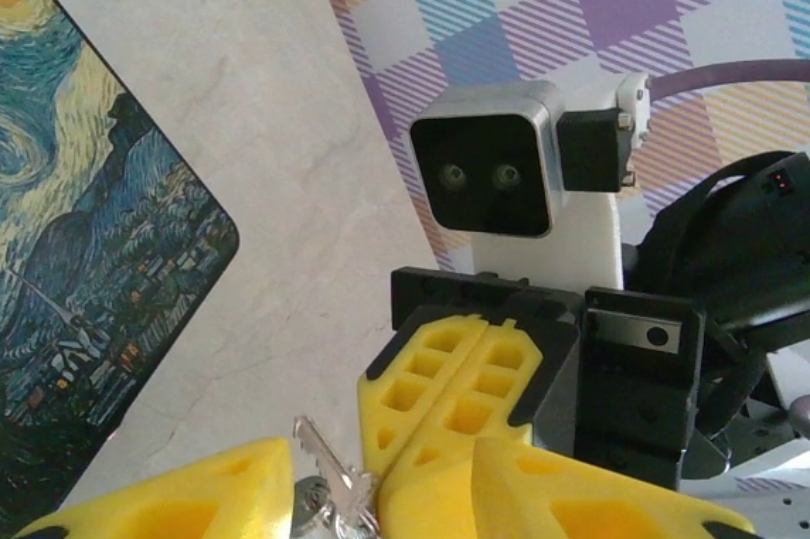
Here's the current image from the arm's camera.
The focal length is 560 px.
> How far are the gripper fingertips from the key near (x=353, y=524) in centimeters?
Measured at the fingertips, my distance to the key near (x=353, y=524) is 3.8 centimeters.
